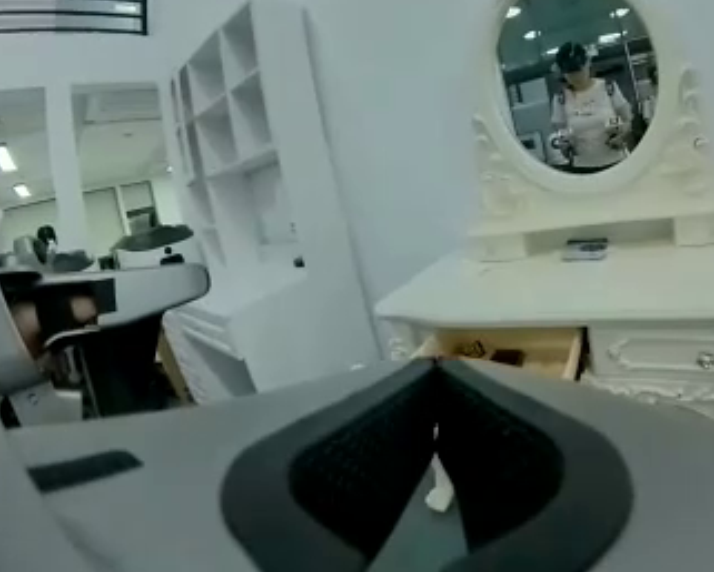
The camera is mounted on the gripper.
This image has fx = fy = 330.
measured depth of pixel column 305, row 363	53.4 in
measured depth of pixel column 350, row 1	39.5 in
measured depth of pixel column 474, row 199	39.3 in
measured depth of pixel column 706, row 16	13.4 in
